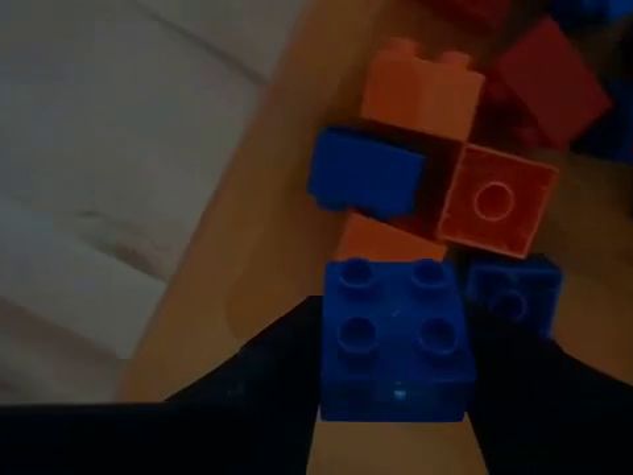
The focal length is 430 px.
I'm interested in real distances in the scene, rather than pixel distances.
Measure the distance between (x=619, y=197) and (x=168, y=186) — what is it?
170 mm

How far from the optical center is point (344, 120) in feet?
0.505

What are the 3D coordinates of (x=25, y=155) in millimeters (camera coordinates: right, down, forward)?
(-110, -31, 172)

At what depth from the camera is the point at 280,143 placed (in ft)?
0.522

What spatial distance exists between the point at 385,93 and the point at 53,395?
198 millimetres

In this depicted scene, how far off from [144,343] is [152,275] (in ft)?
0.108

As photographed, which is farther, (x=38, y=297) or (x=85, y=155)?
(x=38, y=297)

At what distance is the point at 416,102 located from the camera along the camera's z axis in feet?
0.397

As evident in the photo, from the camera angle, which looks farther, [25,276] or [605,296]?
[25,276]

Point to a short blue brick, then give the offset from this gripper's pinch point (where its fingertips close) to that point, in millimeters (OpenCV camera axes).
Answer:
(397,335), offset (-3, 1, -21)

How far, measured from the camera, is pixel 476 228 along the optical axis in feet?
0.445

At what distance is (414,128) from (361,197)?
0.025m

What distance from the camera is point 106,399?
0.202 metres

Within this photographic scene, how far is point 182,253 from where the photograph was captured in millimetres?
177

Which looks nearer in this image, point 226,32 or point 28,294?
point 226,32

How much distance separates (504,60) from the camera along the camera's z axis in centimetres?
11.5

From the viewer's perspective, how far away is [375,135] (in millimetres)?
142

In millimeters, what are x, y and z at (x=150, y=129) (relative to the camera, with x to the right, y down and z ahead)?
(-61, -40, 163)
